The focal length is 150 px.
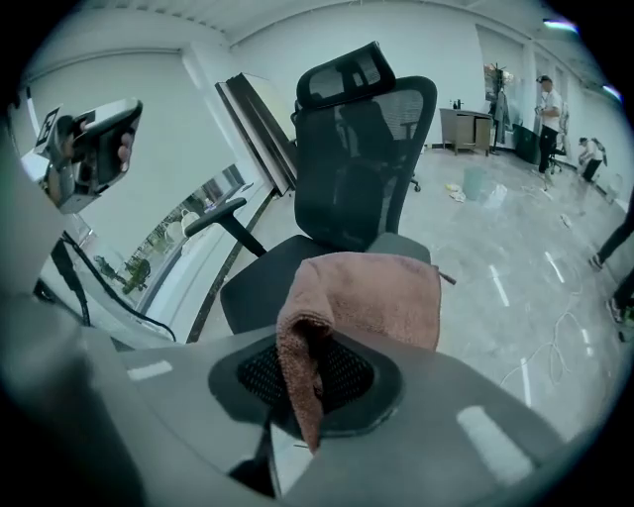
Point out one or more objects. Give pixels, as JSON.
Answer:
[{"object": "cloth", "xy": [369, 296]}]

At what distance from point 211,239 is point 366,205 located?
4.551 ft

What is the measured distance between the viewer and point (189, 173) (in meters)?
1.153

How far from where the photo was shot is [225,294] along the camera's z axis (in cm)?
54.5

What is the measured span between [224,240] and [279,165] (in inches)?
55.56

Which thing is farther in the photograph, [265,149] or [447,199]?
[265,149]

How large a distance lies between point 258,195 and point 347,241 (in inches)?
73.86

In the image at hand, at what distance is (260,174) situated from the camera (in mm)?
2035

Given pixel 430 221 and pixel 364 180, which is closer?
pixel 364 180

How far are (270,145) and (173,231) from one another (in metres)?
1.655

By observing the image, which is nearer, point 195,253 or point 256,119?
point 195,253

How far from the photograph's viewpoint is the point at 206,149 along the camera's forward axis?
51.85 inches

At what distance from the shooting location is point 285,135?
65.00 inches

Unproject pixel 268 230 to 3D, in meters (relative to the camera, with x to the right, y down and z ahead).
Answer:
(-0.515, -0.235, 1.702)

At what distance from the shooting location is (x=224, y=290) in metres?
0.562

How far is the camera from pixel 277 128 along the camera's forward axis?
159.1 cm

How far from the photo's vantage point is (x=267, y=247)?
4.890 ft

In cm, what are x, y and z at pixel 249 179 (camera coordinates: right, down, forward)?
(-95.9, -106.2, 203.0)
